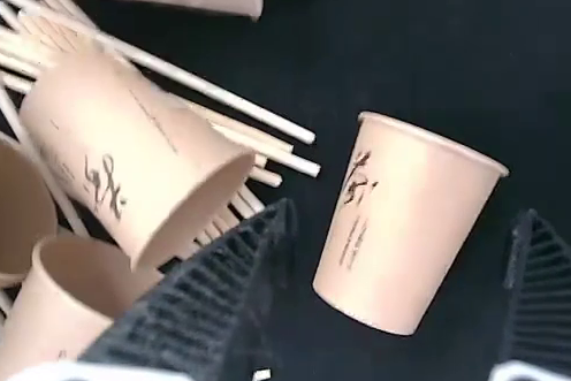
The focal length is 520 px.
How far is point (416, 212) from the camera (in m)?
0.222
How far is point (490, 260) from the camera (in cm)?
27.8
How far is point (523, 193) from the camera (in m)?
0.282
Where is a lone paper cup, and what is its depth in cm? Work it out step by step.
Position in the image: (410, 250)
Edge pixels: (337, 201), (457, 254)
Apparent size = sqrt((457 - 337)**2 + (254 - 201)**2) = 131 px
Actual size ~ 6.0 cm
Depth = focal length * actual size / apparent size = 520 * 6.0 / 131 = 23.8 cm
